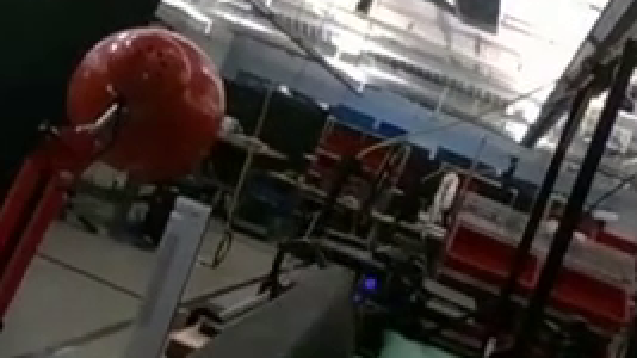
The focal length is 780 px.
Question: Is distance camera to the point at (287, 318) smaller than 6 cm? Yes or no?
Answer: no

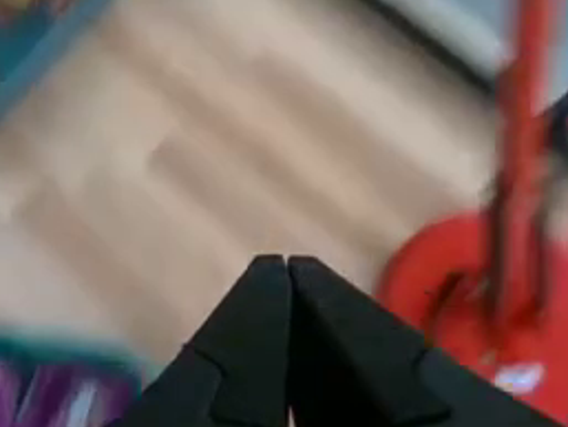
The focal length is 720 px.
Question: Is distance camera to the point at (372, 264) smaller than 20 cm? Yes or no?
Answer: no

